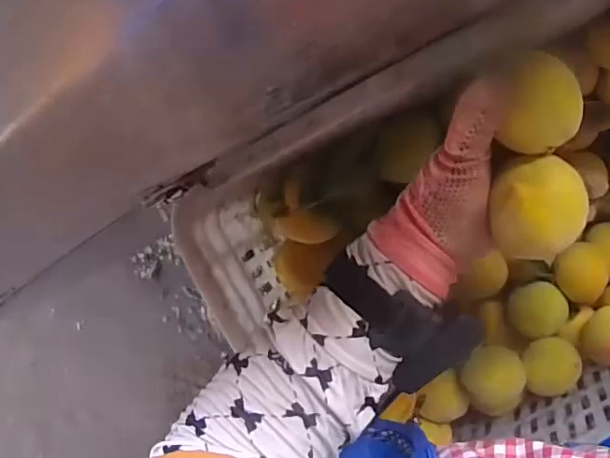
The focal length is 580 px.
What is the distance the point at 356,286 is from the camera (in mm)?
338

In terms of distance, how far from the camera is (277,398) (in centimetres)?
32.8

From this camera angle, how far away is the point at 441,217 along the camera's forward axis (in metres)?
0.319

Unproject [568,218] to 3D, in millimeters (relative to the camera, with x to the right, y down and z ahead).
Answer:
(148, -4, 301)

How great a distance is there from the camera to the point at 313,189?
44.8cm

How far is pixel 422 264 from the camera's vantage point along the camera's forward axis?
0.331 metres

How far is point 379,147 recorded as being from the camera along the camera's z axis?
1.584ft

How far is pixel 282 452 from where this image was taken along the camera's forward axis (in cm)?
32.7

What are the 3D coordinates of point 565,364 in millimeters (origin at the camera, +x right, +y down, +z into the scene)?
(231, 133, 483)

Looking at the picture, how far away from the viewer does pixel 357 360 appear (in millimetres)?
334

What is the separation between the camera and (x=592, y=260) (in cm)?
50.1

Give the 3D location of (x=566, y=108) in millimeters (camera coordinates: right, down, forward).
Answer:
(141, -65, 284)
